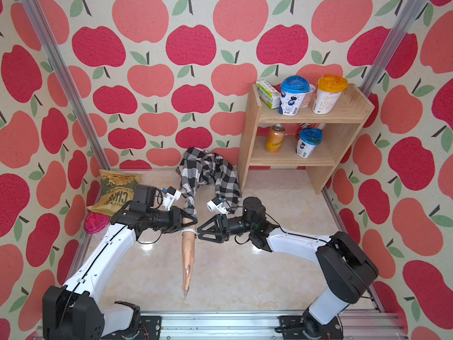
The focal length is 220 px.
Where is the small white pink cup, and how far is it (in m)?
(305, 102), 0.834 m
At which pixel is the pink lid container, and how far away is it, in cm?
(94, 222), 90.7 cm
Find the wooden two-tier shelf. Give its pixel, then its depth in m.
(304, 138), 0.918 m
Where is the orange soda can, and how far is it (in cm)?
(274, 139), 94.2 cm
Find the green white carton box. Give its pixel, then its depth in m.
(269, 94), 0.834 m
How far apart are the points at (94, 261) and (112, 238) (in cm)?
6.2
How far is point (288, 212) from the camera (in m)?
1.070
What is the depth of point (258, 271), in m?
0.890
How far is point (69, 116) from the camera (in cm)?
93.3
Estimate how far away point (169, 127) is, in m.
1.072
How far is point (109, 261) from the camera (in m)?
0.476
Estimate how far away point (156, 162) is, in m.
1.239
